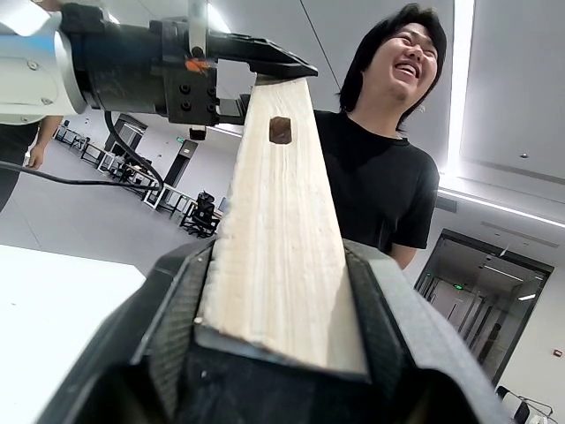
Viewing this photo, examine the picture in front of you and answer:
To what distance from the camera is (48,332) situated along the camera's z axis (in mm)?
402

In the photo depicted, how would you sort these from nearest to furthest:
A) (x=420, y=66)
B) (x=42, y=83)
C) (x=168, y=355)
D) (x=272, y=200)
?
1. (x=168, y=355)
2. (x=272, y=200)
3. (x=42, y=83)
4. (x=420, y=66)

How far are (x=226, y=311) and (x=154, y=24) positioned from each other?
18.2 centimetres

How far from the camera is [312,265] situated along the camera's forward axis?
0.081 metres

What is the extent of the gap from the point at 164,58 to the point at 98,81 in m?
0.040

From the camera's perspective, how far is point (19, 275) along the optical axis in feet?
1.626

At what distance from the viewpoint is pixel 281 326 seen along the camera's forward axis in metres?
0.068

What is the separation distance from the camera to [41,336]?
1.277ft

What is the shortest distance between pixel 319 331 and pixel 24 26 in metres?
0.187

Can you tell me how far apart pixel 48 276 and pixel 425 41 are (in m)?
1.018

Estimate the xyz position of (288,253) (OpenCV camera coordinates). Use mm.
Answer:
(2, 8, 82)

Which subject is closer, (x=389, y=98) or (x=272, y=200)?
(x=272, y=200)

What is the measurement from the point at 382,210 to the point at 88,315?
0.702 m

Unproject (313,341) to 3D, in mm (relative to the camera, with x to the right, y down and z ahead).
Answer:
(8, 28, 67)

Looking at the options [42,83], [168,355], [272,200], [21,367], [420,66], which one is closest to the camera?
[168,355]

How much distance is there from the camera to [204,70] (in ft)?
0.563

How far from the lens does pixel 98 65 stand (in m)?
0.150

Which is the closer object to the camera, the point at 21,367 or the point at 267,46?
the point at 267,46

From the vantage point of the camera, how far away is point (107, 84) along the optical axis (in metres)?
0.156

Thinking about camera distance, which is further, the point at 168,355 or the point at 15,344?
the point at 15,344

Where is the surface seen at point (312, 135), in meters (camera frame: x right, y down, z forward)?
(0.016, -0.046, 0.135)

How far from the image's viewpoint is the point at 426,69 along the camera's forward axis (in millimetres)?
676

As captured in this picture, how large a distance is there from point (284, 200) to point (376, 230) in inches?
27.22
